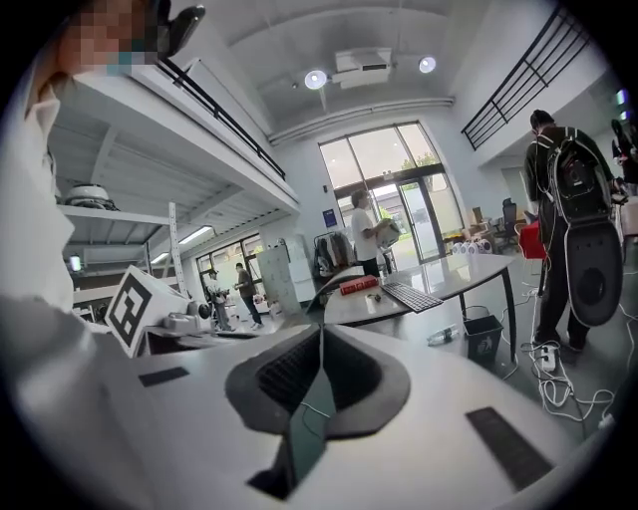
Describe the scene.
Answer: This is a fisheye view of a bright, high-ceilinged indoor workspace with white tables and a raised level with railings. Several people are standing around, and cables run across the floor on the right. Tall windows and a glass door let in daylight at the back.
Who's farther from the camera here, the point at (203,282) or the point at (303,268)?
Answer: point at (203,282)
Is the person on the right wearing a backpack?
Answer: Yes, the person on the right is wearing a dark backpack.
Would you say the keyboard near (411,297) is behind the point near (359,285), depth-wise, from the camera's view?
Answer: nope
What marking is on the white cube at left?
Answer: A black-and-white square marker pattern
